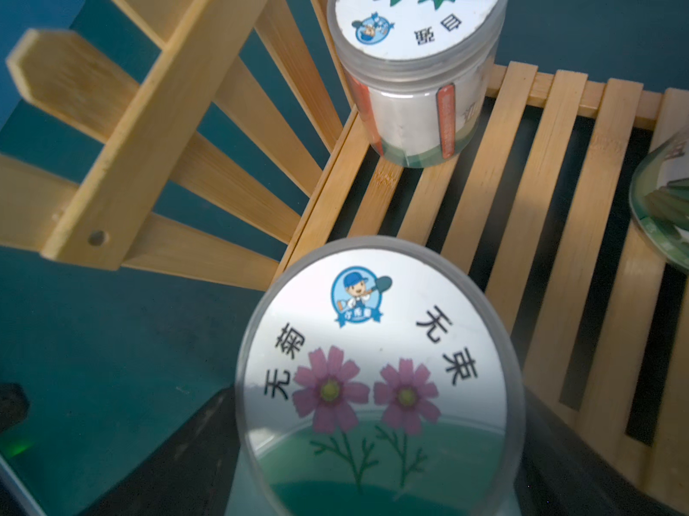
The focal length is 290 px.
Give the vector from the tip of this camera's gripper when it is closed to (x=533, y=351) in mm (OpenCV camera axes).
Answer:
(101, 4, 63)

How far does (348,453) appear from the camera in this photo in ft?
0.26

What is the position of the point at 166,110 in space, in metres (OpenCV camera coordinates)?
(-0.062, -0.049, 0.104)

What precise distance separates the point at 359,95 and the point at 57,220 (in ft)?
0.44

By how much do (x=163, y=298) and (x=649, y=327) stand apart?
1.106 ft

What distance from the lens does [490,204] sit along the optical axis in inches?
7.13

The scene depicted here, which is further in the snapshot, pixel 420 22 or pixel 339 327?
pixel 420 22

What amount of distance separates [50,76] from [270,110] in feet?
0.28

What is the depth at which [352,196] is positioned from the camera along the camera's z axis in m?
0.22

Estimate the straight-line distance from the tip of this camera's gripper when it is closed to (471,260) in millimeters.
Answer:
118

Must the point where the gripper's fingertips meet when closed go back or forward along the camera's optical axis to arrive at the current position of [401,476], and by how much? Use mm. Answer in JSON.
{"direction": "back", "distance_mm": 23}

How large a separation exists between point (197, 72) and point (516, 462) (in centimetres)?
15.2

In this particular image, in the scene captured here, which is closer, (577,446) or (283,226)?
(577,446)

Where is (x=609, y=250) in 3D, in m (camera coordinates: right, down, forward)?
(0.164, -0.005, 0.169)

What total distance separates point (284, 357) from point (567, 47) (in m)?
0.29

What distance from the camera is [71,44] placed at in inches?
3.20

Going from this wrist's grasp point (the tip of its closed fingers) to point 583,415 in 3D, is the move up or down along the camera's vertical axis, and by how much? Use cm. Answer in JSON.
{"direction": "down", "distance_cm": 3.2}

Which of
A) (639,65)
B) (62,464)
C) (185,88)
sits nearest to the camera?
(185,88)

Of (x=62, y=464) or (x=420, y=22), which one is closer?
(x=420, y=22)

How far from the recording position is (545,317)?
0.531ft

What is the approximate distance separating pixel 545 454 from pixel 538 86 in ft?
0.71

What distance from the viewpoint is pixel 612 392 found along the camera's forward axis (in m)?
0.15

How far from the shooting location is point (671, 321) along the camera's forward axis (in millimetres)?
152

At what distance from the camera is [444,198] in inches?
7.84

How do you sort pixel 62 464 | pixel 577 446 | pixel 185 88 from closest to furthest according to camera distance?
pixel 577 446 < pixel 185 88 < pixel 62 464

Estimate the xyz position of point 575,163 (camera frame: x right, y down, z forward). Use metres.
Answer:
(0.158, -0.060, 0.185)

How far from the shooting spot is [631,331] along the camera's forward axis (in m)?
0.15
